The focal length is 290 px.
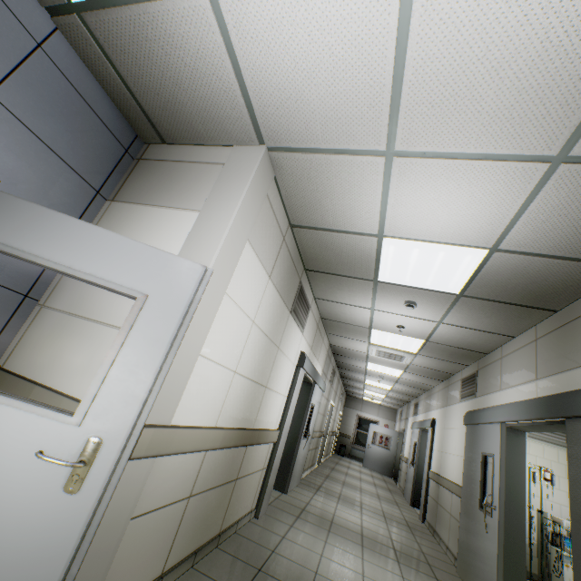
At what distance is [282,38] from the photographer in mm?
1637

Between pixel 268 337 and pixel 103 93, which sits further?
pixel 268 337

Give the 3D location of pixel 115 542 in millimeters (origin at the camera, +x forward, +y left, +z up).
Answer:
(1581, 951, -1371)

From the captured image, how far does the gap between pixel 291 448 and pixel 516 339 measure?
4.41m

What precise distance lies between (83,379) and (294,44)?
2349mm

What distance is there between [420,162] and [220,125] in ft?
5.12

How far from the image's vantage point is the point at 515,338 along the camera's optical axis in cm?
415

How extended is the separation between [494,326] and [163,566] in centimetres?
445

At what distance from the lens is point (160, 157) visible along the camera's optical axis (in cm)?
264

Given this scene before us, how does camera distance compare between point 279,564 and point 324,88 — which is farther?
point 279,564

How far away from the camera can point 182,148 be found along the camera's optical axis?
263 cm

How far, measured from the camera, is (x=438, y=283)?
3.45m

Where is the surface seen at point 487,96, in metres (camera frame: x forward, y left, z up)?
(1.60, -1.08, 1.07)

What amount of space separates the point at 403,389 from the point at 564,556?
579cm

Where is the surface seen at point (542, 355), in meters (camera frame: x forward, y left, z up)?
(3.40, -2.95, -0.76)

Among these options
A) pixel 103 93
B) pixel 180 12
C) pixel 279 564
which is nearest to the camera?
pixel 180 12

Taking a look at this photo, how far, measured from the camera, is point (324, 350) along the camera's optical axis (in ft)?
23.6

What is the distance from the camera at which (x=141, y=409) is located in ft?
4.65

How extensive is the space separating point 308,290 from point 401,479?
10.4 metres

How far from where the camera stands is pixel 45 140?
2.03 m

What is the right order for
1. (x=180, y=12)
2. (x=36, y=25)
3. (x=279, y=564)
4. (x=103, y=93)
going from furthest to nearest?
(x=279, y=564), (x=103, y=93), (x=36, y=25), (x=180, y=12)

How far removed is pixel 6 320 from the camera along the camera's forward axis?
2008 millimetres
